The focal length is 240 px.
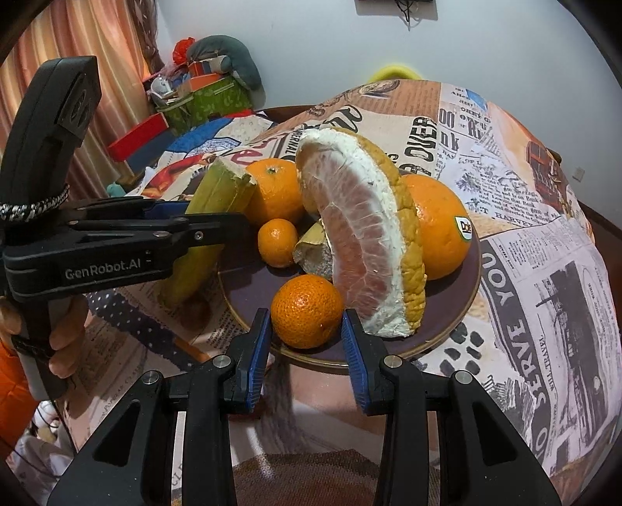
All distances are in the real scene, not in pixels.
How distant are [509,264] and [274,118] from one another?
0.927 meters

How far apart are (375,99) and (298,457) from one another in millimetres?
504

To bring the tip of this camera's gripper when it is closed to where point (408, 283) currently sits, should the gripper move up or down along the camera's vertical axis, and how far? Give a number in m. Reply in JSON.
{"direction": "up", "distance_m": 0.025}

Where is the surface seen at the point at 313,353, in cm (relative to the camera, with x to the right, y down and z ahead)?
(0.5, 4.8, 11.6)

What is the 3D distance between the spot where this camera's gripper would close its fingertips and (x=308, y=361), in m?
0.022

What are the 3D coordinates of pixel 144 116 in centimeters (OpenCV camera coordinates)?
(-113.0, -100.8, 120.9)

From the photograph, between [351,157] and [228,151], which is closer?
[351,157]

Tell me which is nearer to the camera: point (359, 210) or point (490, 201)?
point (359, 210)

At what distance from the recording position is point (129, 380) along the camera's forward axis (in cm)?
12.6

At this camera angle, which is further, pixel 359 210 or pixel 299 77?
pixel 299 77

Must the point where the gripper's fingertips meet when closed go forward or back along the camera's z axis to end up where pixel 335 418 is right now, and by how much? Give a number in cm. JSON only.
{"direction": "back", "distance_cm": 2.5}

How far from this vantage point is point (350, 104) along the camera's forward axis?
358 millimetres

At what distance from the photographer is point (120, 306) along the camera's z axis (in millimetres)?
168

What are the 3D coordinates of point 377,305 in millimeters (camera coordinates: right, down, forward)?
(36, 23, 111)

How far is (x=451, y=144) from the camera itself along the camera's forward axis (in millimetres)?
280

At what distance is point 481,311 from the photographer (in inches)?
4.78

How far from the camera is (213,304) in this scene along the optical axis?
0.546 ft

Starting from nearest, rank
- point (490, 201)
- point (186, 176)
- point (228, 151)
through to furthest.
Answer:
point (490, 201) → point (186, 176) → point (228, 151)

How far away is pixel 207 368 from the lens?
0.072 meters

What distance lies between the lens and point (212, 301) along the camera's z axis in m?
0.168

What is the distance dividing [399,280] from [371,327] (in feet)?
0.106

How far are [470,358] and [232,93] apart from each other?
1699mm

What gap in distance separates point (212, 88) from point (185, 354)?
1545mm

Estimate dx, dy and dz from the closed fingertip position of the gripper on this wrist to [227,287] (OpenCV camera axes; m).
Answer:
(-0.052, -0.018, 0.023)

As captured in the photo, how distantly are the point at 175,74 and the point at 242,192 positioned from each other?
1845mm

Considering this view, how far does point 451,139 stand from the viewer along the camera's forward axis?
0.944ft

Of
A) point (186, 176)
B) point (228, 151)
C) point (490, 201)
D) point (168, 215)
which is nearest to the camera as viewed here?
point (168, 215)
